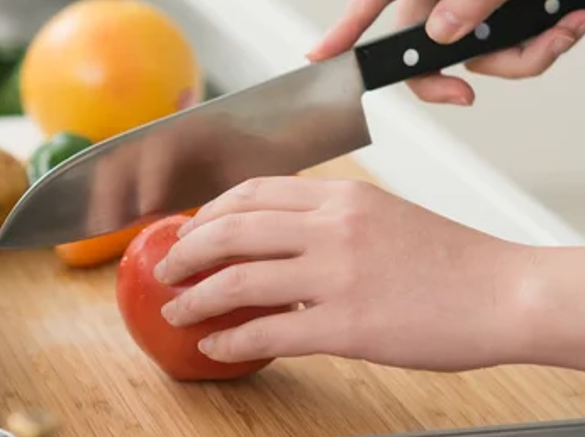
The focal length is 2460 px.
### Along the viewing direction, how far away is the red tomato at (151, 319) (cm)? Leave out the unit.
105.4

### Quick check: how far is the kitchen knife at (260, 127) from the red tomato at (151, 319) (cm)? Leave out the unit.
10.1

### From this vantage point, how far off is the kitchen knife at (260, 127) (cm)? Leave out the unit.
108.4

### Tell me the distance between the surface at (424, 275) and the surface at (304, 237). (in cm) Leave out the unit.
5.2

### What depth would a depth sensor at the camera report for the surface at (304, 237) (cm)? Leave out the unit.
98.1

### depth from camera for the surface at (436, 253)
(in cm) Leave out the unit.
96.4

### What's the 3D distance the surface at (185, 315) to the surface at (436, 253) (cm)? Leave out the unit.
11.8

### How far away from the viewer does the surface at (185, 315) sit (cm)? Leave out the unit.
102.5

